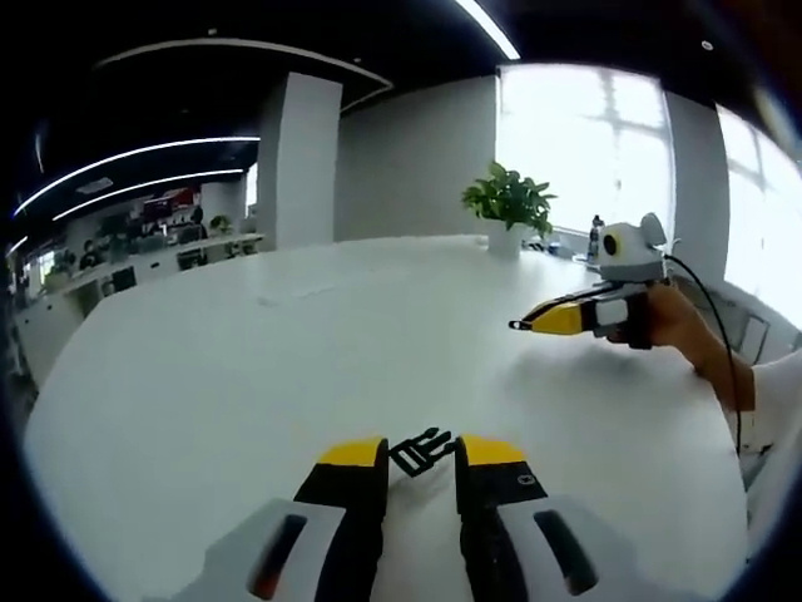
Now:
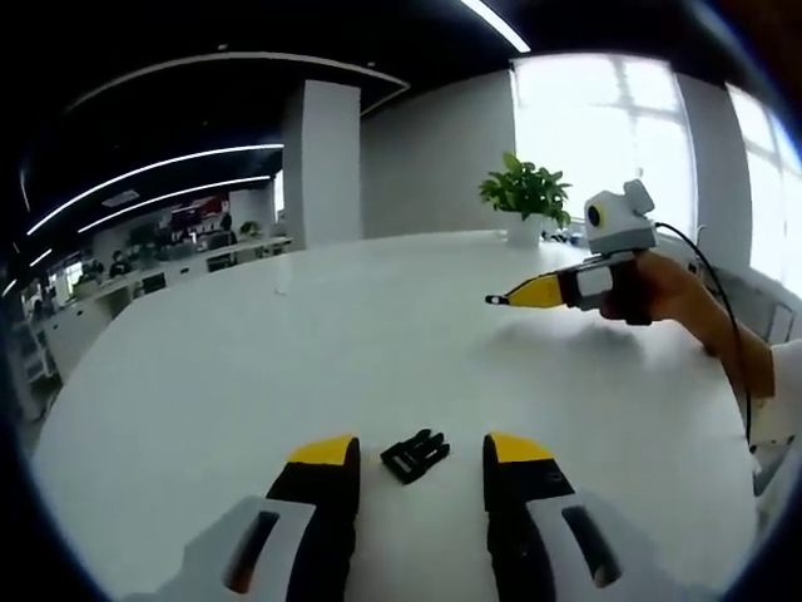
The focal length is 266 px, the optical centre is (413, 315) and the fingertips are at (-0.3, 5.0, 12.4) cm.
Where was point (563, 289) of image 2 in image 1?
[583, 318]
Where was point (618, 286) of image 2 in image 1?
[631, 317]
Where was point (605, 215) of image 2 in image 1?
[622, 246]
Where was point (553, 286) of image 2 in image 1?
[574, 315]
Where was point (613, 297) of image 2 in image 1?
[623, 325]
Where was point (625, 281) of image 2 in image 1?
[637, 312]
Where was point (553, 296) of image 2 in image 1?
[574, 324]
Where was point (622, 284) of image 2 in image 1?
[634, 314]
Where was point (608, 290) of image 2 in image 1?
[623, 320]
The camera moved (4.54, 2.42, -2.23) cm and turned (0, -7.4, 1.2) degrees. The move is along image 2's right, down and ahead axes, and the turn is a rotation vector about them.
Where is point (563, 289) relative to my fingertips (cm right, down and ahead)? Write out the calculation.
In image 1: (583, 318)
Lens distortion: too large to triangulate
Depth: about 20.1 cm
Right of the camera: about 12.9 cm
Down from the camera: about -2.2 cm
From the fingertips = (right, down, depth) - fingertips = (12.9, -2.2, 20.1) - (-0.3, 5.0, 12.4) = (13.2, -7.2, 7.7) cm
Between the fingers? no
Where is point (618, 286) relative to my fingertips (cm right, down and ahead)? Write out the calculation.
In image 1: (631, 317)
Lens distortion: too large to triangulate
Depth: about 18.0 cm
Right of the camera: about 17.9 cm
Down from the camera: about -2.5 cm
From the fingertips = (right, down, depth) - fingertips = (17.9, -2.5, 18.0) - (-0.3, 5.0, 12.4) = (18.2, -7.5, 5.6) cm
Between the fingers? no
